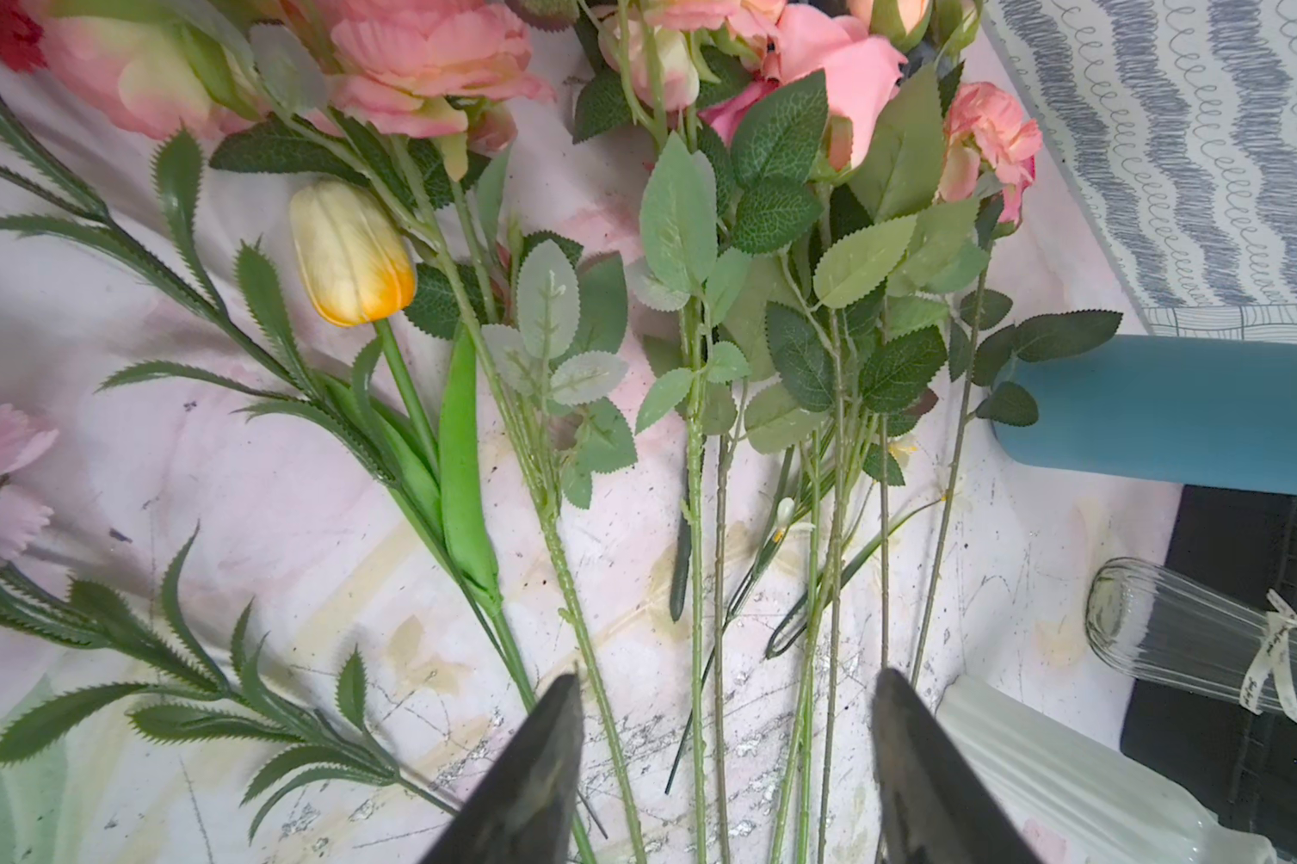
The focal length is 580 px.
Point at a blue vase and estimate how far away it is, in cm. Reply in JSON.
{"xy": [1201, 411], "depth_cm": 33.8}
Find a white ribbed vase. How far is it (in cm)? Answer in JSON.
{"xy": [1046, 770], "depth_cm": 36.6}
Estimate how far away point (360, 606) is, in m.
0.218
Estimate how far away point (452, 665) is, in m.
0.238
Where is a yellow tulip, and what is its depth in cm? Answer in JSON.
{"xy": [353, 250], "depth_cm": 18.4}
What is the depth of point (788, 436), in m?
0.285
